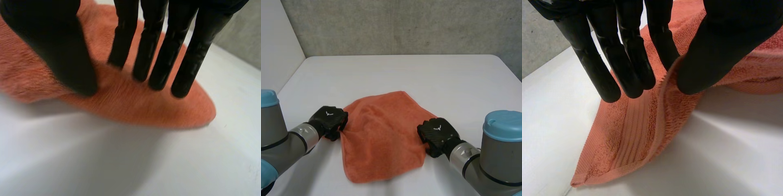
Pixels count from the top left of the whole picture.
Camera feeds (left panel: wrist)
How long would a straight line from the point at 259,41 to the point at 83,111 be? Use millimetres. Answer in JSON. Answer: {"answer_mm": 665}
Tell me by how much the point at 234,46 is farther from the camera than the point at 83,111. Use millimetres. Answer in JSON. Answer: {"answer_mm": 422}
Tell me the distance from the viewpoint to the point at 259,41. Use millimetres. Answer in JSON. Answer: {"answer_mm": 559}
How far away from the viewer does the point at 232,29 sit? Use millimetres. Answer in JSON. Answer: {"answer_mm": 603}
